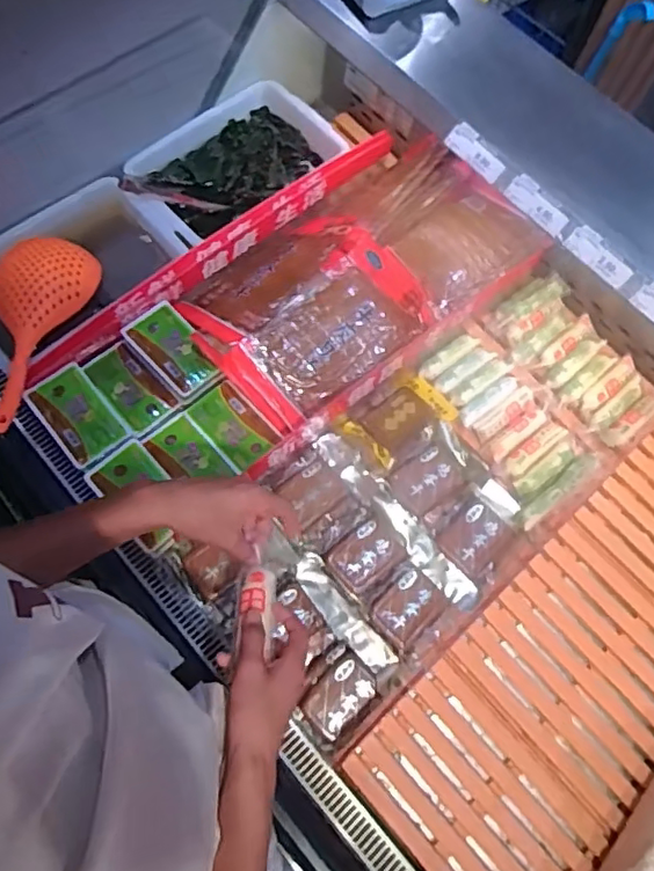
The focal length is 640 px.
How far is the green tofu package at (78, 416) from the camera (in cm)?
92.9
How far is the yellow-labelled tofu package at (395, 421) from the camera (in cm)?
103.2
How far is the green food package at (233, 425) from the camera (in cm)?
96.7
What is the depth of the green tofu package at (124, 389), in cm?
97.6
